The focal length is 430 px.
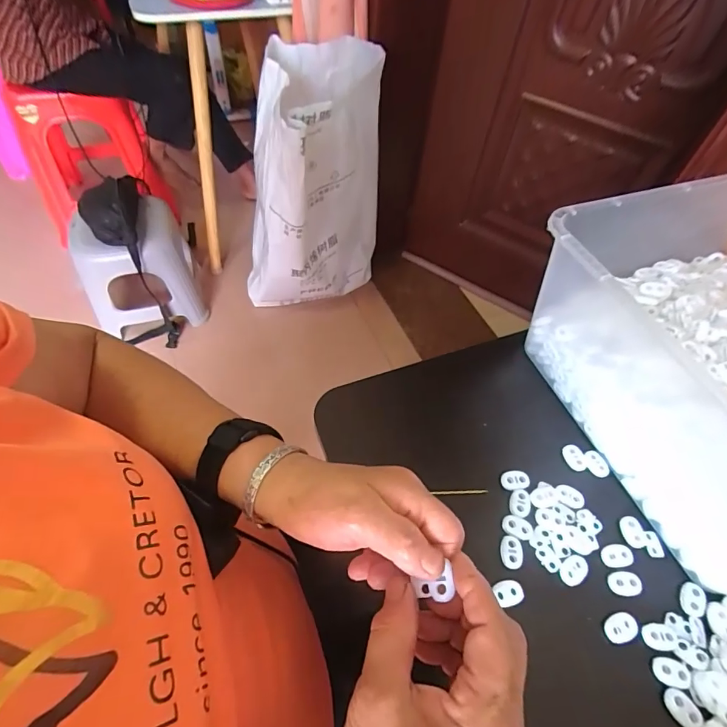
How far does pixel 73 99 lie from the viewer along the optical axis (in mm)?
1207

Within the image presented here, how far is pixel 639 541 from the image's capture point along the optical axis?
1.063 feet

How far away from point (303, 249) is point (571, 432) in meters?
0.924

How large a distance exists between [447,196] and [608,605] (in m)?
1.522

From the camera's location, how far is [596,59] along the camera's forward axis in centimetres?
92.4

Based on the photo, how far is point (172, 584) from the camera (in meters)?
0.208

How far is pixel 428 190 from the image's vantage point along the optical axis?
1.617 m

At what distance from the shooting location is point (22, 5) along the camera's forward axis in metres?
1.030

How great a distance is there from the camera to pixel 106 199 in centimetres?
108.6

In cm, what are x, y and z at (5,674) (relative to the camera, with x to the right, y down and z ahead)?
(-11.9, 10.3, 14.2)

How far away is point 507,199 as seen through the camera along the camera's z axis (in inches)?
49.98

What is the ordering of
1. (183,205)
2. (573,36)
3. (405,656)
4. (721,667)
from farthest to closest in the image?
(183,205), (573,36), (721,667), (405,656)

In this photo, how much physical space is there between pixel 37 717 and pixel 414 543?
16.3cm

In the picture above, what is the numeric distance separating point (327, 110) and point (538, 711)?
1.015 m

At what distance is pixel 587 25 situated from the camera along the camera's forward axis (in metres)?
0.885

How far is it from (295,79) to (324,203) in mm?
307

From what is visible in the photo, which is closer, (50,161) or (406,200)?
(50,161)

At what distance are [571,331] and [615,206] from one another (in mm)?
104

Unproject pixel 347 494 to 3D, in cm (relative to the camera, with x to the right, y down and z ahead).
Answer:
(-0.9, 7.1, 23.1)

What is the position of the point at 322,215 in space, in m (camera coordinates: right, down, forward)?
(-0.114, -0.412, 1.192)

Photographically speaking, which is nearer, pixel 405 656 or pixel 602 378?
pixel 405 656

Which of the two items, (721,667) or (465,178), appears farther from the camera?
(465,178)

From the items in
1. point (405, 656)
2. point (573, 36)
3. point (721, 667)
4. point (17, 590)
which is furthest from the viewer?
point (573, 36)
